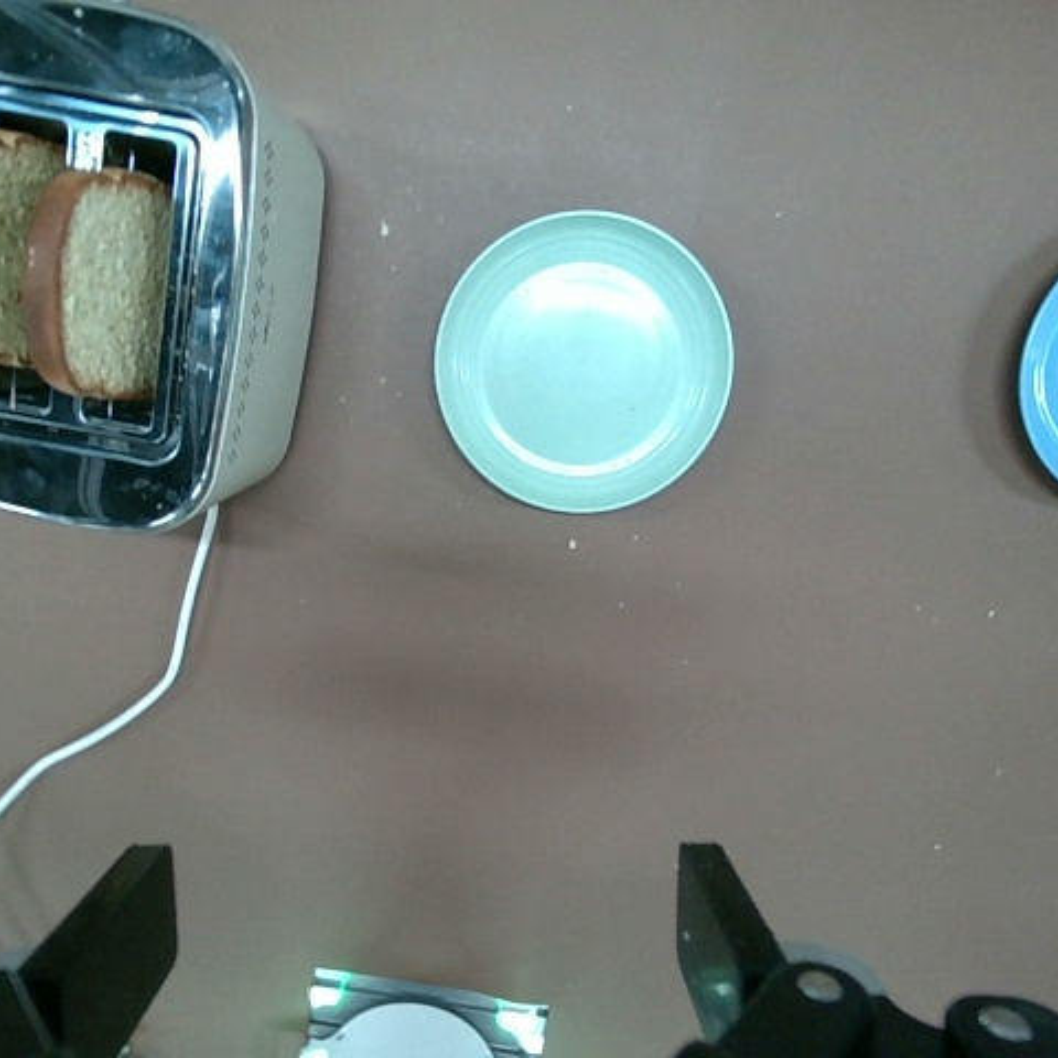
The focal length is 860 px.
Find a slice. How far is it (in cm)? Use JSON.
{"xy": [102, 232], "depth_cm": 38.3}
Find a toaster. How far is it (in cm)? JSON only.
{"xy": [135, 89], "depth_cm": 39.0}
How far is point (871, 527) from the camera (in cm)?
60.9
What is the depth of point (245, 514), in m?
0.618
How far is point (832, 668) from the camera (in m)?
0.633
